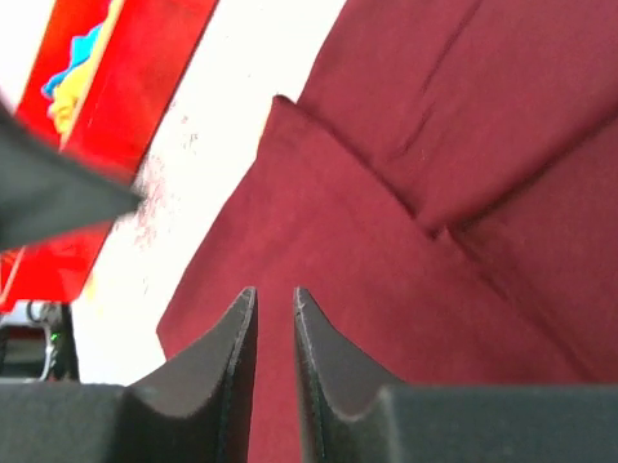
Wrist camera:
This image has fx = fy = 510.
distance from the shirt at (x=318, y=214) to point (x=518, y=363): 0.13m
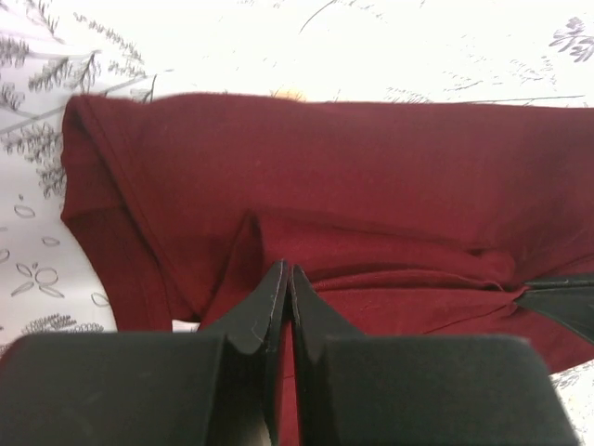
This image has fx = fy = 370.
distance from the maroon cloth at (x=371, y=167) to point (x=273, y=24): 0.09m
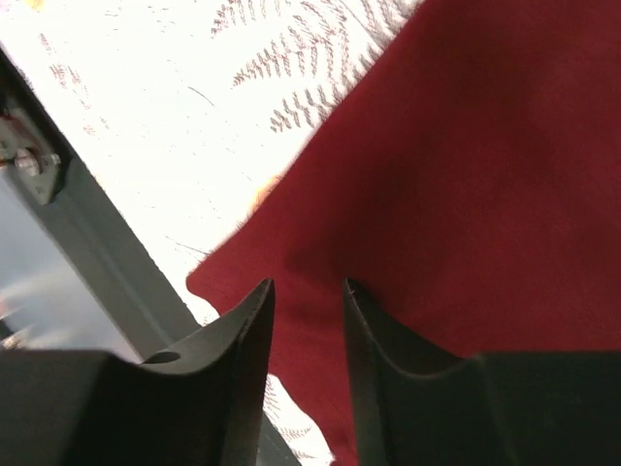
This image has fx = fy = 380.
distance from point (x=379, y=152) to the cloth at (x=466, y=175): 0.03m
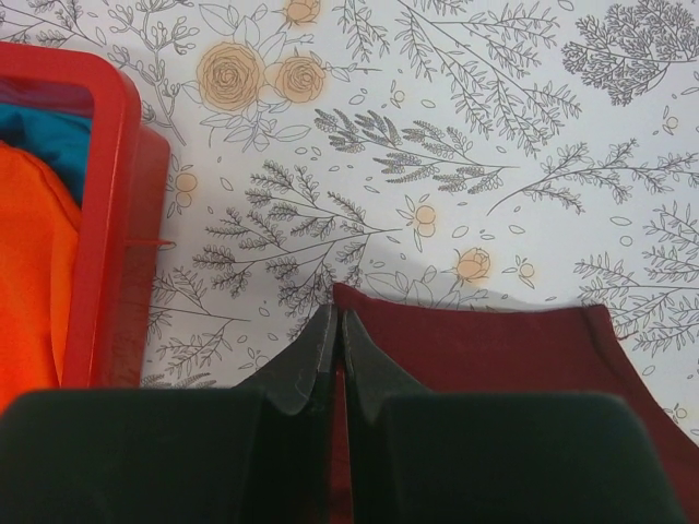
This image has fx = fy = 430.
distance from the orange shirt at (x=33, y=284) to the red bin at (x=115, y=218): 0.06m
